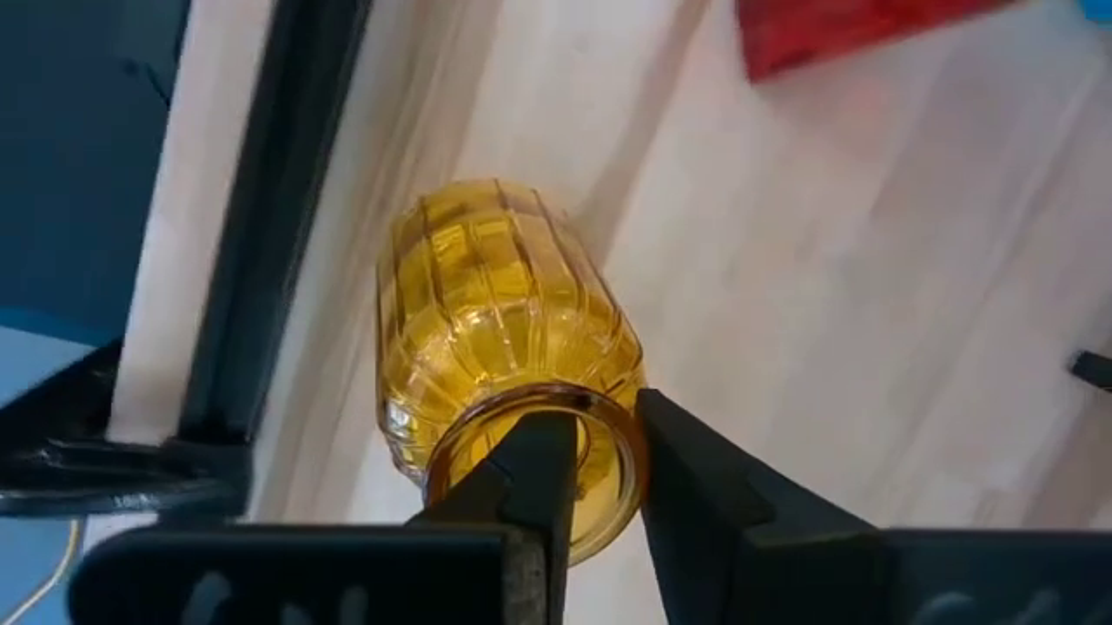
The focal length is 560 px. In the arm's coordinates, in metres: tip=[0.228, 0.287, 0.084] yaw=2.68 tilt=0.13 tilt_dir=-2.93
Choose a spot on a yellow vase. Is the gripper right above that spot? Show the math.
Yellow vase: at (496, 355)
Where the gripper would land: (611, 415)
Error right in the image ~ -0.022 m
Error up in the image ~ 0.015 m
Image right, in the arm's axes = (cos(yaw), sin(yaw)) = (cos(2.68), sin(2.68)) = (-0.895, 0.445)
Image up, in the arm's axes = (-sin(yaw), cos(yaw)) = (-0.445, -0.895)
Move = error right * image right + error up * image up = -0.022 * (-0.895, 0.445) + 0.015 * (-0.445, -0.895) = (0.013, -0.023) m
Goal = tip + move = (0.228, 0.287) + (0.013, -0.023) = (0.241, 0.264) m
Length of the move = sqrt(0.013**2 + (-0.023)**2) = 0.026 m
Lined up (within 0.02 m)? 0.026 >= 0.02, so no
